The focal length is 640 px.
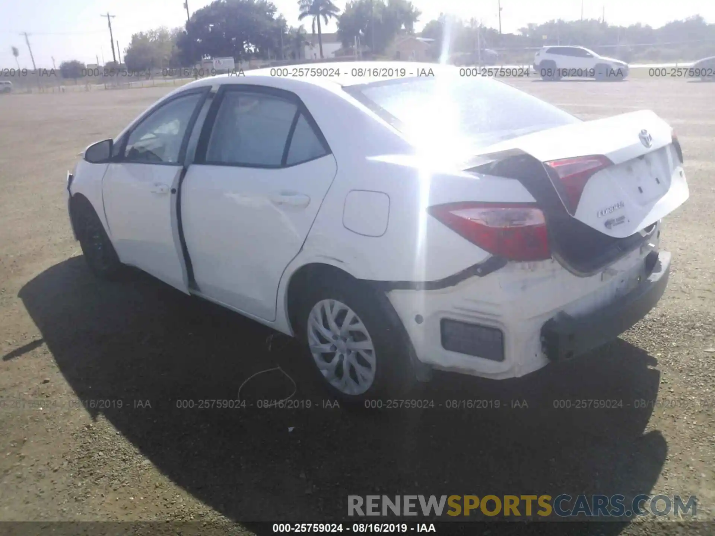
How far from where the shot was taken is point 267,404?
11.9ft

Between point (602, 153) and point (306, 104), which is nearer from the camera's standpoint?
point (602, 153)

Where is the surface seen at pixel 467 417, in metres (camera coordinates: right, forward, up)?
(0.59, 3.42, -0.79)

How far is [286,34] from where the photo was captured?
201ft

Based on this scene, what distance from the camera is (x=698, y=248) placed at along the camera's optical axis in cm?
557

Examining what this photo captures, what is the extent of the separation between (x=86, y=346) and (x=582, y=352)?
3304 mm

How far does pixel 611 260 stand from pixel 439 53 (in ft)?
168

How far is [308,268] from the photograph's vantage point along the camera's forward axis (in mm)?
3385

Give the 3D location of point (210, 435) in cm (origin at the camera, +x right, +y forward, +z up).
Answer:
(-77, 338, -88)

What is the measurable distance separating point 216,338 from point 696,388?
3.00 metres

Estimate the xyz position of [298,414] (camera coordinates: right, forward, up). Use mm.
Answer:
(-321, 3521, -804)

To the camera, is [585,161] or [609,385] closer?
[585,161]

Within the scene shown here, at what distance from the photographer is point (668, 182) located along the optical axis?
330 cm

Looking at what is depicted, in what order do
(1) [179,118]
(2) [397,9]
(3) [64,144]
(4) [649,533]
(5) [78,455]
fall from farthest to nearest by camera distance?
(2) [397,9], (3) [64,144], (1) [179,118], (5) [78,455], (4) [649,533]

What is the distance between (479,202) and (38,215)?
7.29 m

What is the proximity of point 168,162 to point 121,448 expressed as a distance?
6.42ft

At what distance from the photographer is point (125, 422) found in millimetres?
3551

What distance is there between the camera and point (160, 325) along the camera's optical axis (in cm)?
475

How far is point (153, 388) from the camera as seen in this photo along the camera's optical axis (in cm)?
389

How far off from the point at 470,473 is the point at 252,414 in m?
1.25

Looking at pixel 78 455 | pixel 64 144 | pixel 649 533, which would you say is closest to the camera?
pixel 649 533

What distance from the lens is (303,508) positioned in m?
2.81
